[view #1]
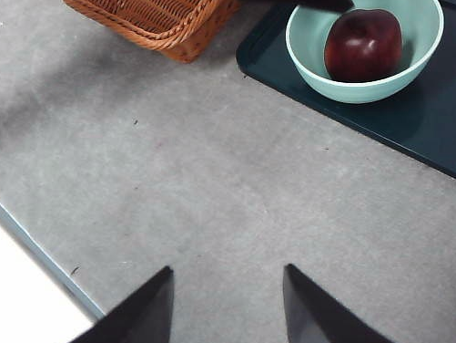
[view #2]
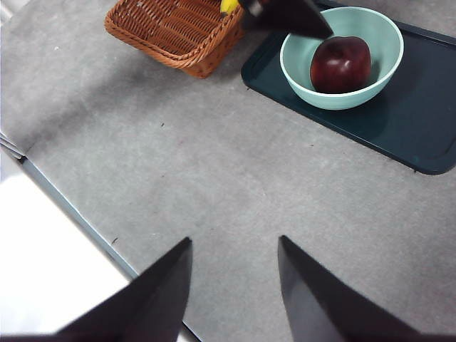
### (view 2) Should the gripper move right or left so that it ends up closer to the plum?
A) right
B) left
A)

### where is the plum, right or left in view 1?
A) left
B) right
B)

